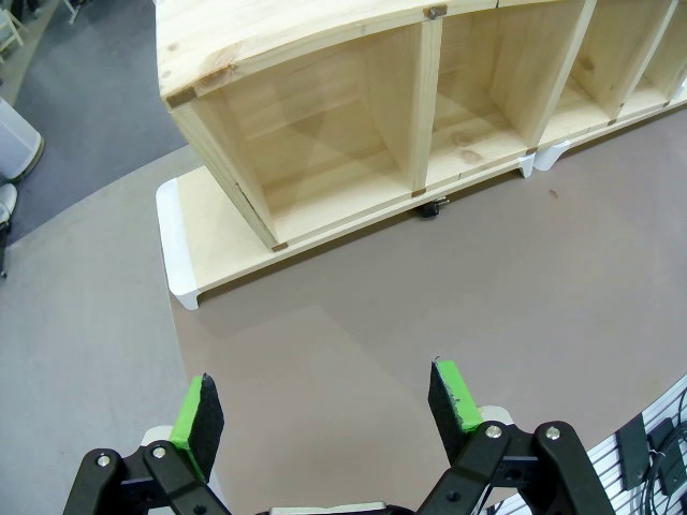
Operator: Judging by depth only, is the spot at <41, 205> nearer to the viewer than the spot at <326, 309>?
A: Yes
B: No
Robot: B: No
Operator: Judging from the image, how far is the spot at <18, 134> from the spot at <647, 349>?
A: 2705 mm
B: 1685 mm
Robot: A: 2705 mm
Operator: Camera-to-spot at <433, 274> range?
A: 517 mm
B: 776 mm
Robot: A: 517 mm
Operator: Range to the spot at <647, 349>?
A: 727 mm
B: 436 mm
Robot: B: 436 mm
Operator: Report the point-to-point distance between the spot at <326, 309> and the spot at <41, 205>.
A: 2046 mm
B: 1059 mm
C: 3952 mm
Robot: A: 2046 mm
Operator: What distance is the spot at <18, 134> from the camera at?
A: 2625 mm
B: 942 mm
C: 4380 mm
D: 1573 mm
Robot: D: 1573 mm
Operator: Depth to the spot at <671, 281>, please.
A: 101 mm
B: 462 mm
C: 216 mm
Robot: B: 462 mm
Operator: Depth estimate for the spot at <457, 317>, please.
A: 1063 mm
B: 229 mm
C: 2290 mm
D: 493 mm
Robot: D: 493 mm
